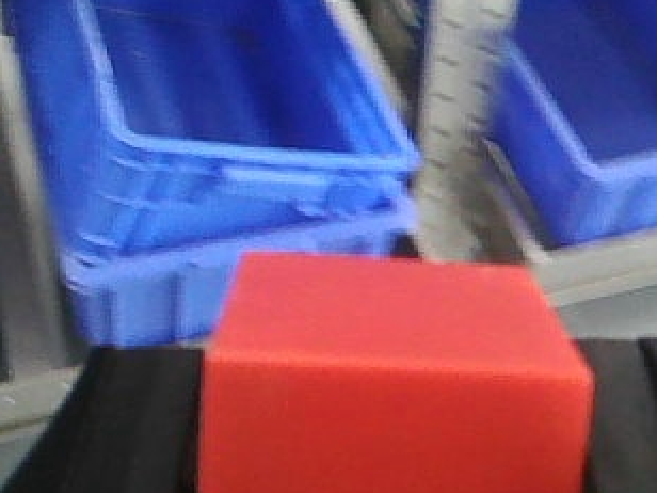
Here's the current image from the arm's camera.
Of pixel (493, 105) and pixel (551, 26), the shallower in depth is pixel (493, 105).
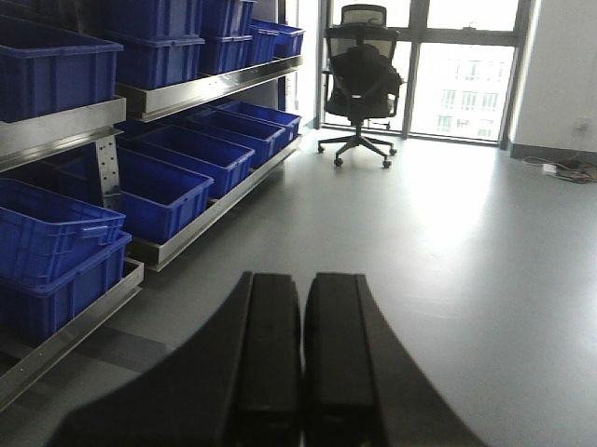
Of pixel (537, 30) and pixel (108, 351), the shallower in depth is pixel (108, 351).
